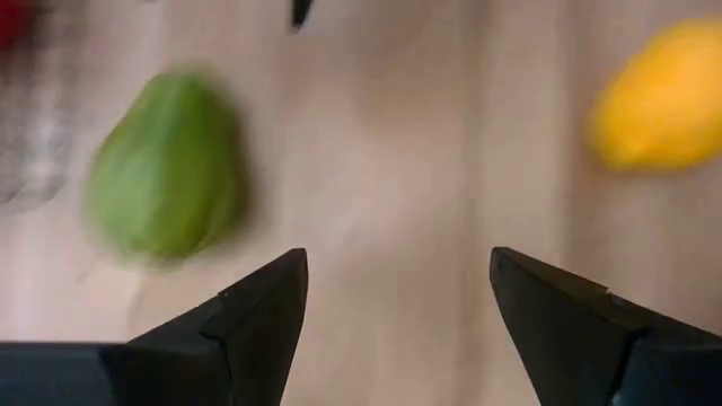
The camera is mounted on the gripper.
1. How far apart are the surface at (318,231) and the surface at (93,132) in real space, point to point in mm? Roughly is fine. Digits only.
162
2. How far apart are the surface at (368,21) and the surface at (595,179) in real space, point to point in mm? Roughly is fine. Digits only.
149
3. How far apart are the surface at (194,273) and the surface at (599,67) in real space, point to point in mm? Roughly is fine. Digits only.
249
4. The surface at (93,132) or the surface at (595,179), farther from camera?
surface at (93,132)
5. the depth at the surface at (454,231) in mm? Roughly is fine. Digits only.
192
